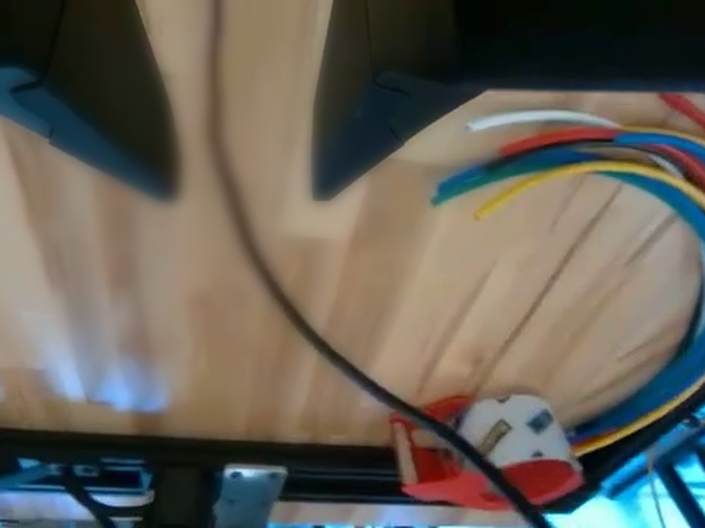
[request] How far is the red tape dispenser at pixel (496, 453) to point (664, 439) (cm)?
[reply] 16.5
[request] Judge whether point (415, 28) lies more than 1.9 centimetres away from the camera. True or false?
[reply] True
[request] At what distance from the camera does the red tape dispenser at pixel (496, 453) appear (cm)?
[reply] 34.8
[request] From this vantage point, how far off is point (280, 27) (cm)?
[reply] 18.2
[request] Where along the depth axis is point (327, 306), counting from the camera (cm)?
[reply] 29.3
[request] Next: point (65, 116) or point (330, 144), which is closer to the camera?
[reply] point (65, 116)
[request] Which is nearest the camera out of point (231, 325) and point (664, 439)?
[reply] point (231, 325)
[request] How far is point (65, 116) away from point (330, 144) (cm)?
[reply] 4.1
